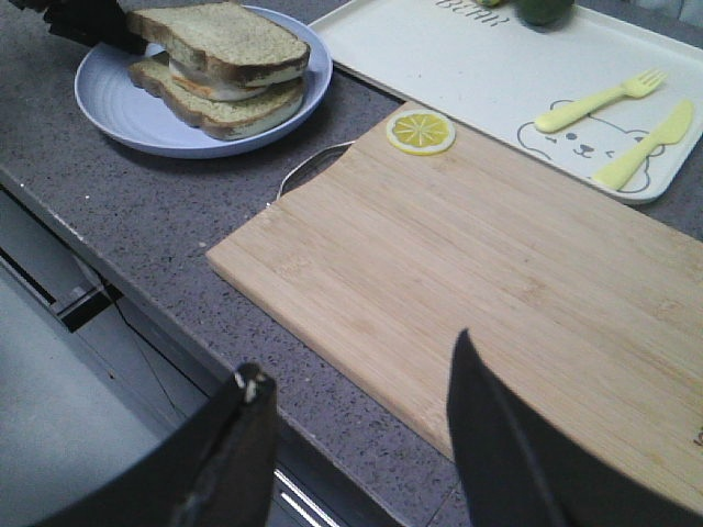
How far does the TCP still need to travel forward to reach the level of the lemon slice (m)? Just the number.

0.362

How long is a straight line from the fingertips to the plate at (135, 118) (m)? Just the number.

0.443

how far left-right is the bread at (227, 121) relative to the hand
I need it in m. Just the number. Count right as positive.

-0.107

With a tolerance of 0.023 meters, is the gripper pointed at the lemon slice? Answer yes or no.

no

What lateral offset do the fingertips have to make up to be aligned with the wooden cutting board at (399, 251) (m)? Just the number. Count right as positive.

+0.031

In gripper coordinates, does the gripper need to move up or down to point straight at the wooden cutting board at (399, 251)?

down

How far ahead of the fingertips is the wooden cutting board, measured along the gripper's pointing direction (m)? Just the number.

0.254

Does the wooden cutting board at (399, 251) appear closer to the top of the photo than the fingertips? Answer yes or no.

yes

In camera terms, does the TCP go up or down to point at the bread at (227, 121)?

up

